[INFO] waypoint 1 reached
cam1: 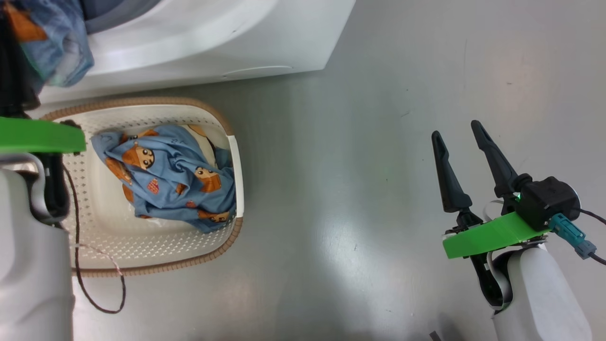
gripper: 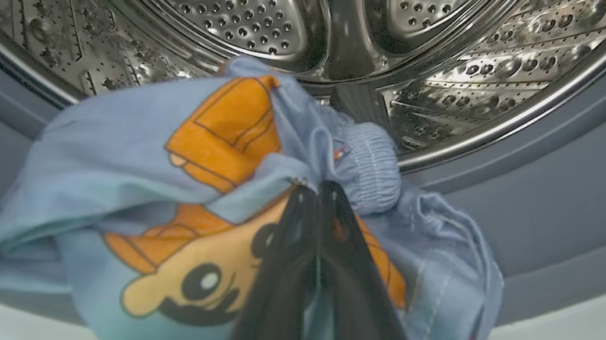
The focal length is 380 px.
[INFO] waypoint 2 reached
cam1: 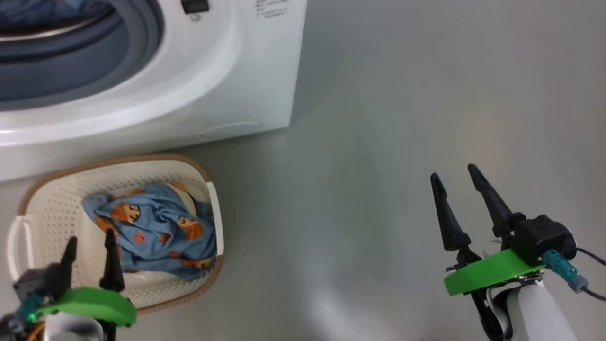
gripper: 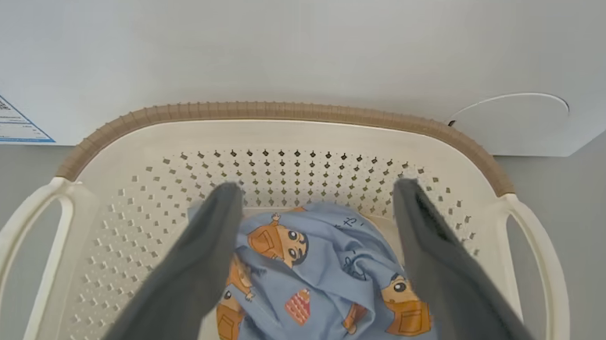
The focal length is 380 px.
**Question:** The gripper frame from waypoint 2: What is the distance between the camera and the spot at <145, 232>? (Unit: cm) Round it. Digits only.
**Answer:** 32

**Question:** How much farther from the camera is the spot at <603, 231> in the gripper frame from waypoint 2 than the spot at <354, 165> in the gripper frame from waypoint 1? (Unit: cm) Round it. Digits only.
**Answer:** 25

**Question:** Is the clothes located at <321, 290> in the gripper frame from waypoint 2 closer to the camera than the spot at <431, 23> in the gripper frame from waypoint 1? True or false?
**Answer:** True.

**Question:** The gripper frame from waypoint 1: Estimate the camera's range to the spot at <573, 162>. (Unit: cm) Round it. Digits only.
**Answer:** 14

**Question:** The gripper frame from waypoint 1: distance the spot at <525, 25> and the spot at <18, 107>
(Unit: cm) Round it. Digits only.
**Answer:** 41

